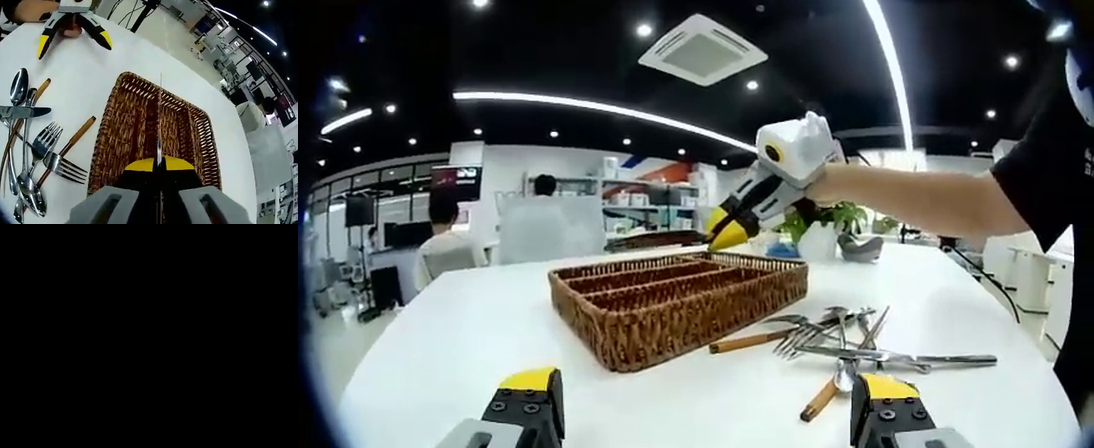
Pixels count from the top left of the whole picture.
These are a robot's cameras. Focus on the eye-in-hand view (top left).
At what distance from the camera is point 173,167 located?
91 mm

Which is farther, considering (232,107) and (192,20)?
(192,20)

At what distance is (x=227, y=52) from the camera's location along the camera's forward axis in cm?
388.9

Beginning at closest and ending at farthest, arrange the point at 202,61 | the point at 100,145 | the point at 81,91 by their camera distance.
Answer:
the point at 100,145 → the point at 81,91 → the point at 202,61

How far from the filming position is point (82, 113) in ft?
0.64

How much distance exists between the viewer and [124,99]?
0.812 ft

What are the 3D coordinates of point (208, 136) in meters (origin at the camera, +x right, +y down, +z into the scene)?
(0.151, 0.067, 0.291)

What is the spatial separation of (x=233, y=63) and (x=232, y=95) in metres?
1.72

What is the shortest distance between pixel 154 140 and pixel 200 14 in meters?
5.93

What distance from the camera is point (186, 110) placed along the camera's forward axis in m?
0.28

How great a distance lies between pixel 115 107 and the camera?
227 millimetres

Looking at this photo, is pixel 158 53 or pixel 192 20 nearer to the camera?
pixel 158 53

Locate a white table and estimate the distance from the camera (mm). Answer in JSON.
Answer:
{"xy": [111, 65], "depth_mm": 285}

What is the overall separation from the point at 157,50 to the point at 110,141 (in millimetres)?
400

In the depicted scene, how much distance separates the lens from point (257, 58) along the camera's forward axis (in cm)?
322.5

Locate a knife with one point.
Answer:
[159, 148]

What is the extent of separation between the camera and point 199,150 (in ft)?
0.95

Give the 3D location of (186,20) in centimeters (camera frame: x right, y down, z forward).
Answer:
(156.0, -390.3, 410.6)

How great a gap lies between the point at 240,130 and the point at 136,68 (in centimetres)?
68.4

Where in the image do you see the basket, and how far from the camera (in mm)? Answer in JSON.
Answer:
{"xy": [134, 136], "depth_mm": 222}
